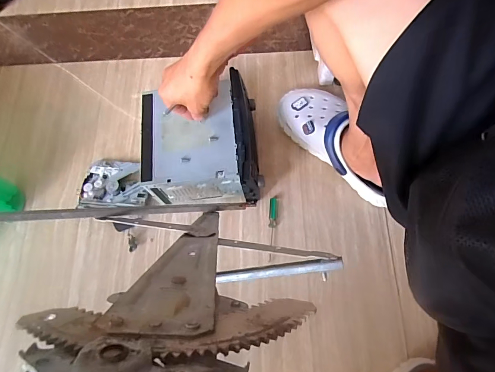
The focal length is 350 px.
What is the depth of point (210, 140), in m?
0.545
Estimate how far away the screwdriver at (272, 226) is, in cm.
61.3
